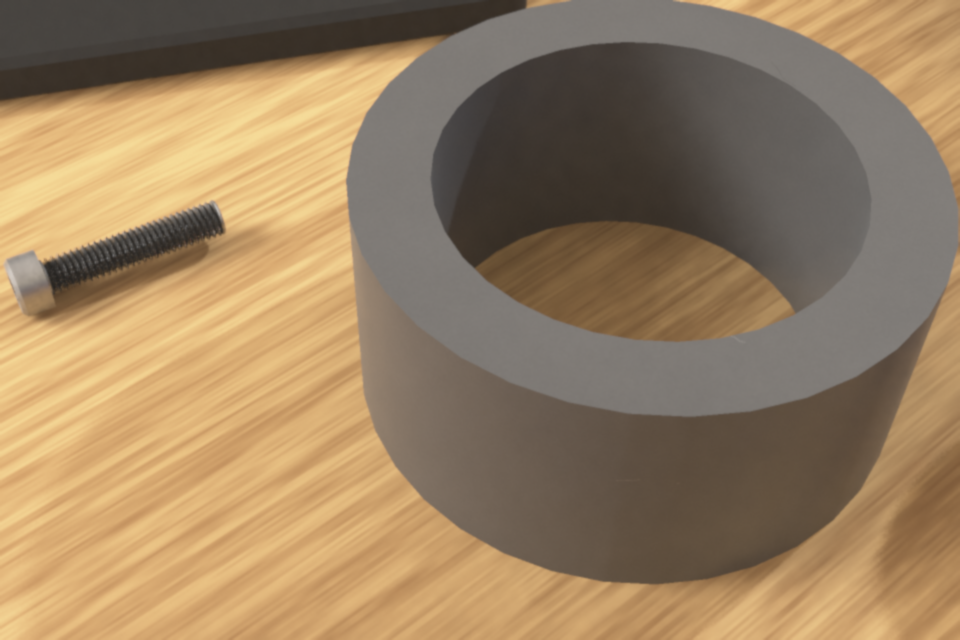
Roughly how far is the spot at column 494, row 77 from the bolt at column 108, row 255 in the actual scene? Measure in inches. No need to be exact. Don't use digits.
three inches
Roughly how far is the spot at column 730, row 3 from the spot at column 752, row 201 in the actual scene? Measure in inches. No need to be exact. Don't use digits.
four inches
Roughly how far is the spot at column 641, row 201 from the spot at column 839, row 49 in the actual scene? Measure in inches. No need to be exact. Don't use digits.
three inches
Roughly how far is the spot at column 763, row 175 from the spot at column 583, row 566 in the actual scene? Measure in inches. No need to be exact. Don't use digits.
three inches
Please tell me the depth of the bolt at column 108, row 255 as seen from the camera. Measure in inches. No need to be exact. Don't use digits.
eleven inches
Give the depth of the spot at column 839, row 49 relative to the camera. Measure in inches. No need to be exact. Don't use digits.
thirteen inches
Of the two, the spot at column 494, row 77 and the spot at column 730, row 3, which one is farther back?
the spot at column 730, row 3
